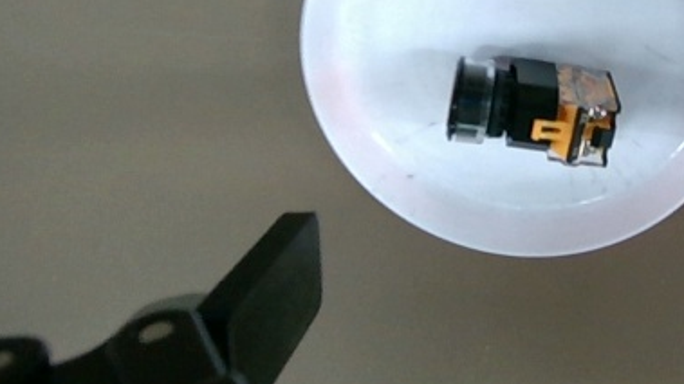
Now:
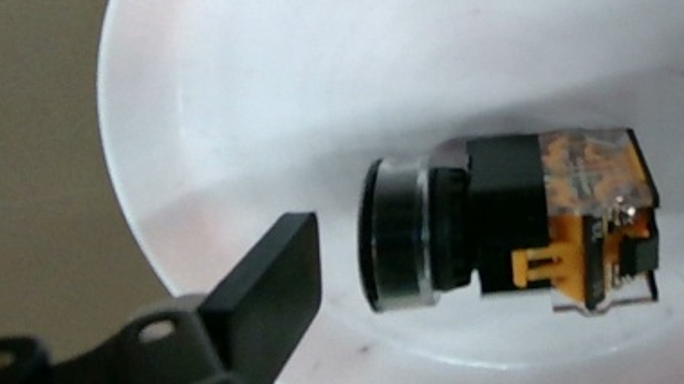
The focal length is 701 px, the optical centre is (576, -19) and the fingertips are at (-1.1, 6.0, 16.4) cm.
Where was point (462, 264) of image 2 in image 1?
[505, 121]
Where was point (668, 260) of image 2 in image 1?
[616, 145]
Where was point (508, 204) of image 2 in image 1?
[537, 94]
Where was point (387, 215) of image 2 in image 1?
[469, 88]
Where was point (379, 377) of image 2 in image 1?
[419, 193]
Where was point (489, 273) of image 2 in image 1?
[519, 130]
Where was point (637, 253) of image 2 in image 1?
[602, 136]
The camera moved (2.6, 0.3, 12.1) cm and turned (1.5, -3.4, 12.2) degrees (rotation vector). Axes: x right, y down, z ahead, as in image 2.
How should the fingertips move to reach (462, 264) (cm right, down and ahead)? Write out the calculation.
In image 1: (505, 121)
Lens distortion: small
Without the rotation = (505, 121) rotated by (-1.5, 3.4, -12.2) degrees = (579, 147)
Shift in x = 579 − 462 = 117 px
Pixels from centre = 579 − 576 = 3 px
Depth = (focal length × move right − pixels from centre × move ahead) / shift = (701 × 2.6 − 3 × 12.1) / 117 = (1822.6 − 36.3) / 117 = 1786.3 / 117 = 15.3 cm
Right of the camera = (x − centre x) × depth / focal length = (462 − 576) × 15.3 / 701 = -2.5 cm
Down from the camera = (y − centre y) × depth / focal length = (264 − (-19)) × 15.3 / 701 = 6.2 cm
Offset = (right, down, depth) − fingertips = (-2.5, 6.2, 15.3) − (-1.1, 6.0, 16.4) = (-1.4, 0.2, -1.1) cm
Would the fingertips close on that exact spot? yes
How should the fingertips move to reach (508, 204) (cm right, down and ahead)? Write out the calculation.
In image 1: (537, 94)
Lens distortion: small
Without the rotation = (537, 94) rotated by (-1.5, 3.4, -12.2) degrees = (605, 114)
Shift in x = 605 − 508 = 97 px
Pixels from centre = 605 − 576 = 29 px
Depth = (focal length × move right − pixels from centre × move ahead) / shift = (701 × 2.6 − 29 × 12.1) / 97 = (1822.6 − 350.9) / 97 = 1471.7 / 97 = 15.2 cm
Right of the camera = (x − centre x) × depth / focal length = (508 − 576) × 15.2 / 701 = -1.5 cm
Down from the camera = (y − centre y) × depth / focal length = (204 − (-19)) × 15.2 / 701 = 4.8 cm
Offset = (right, down, depth) − fingertips = (-1.5, 4.8, 15.2) − (-1.1, 6.0, 16.4) = (-0.4, -1.2, -1.2) cm
Would the fingertips close on that exact spot? maybe
